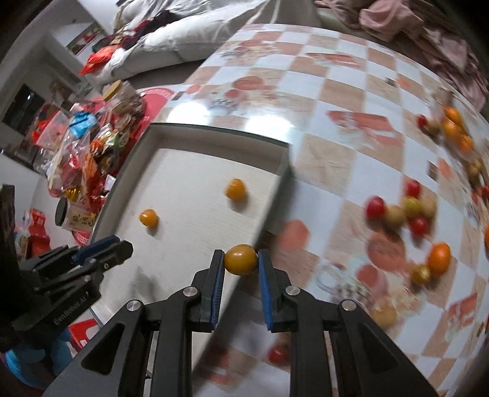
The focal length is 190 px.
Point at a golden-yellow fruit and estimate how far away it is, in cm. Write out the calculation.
Location: (241, 260)
Edges: (240, 244), (240, 275)
Apparent size = 275 - 244 = 31 px
True size ≈ 2.0 cm
Depth = focal length * true size / apparent size = 190 * 2.0 / 31 = 12.3 cm
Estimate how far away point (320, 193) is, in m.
0.181
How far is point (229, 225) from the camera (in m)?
0.194
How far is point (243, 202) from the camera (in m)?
0.198
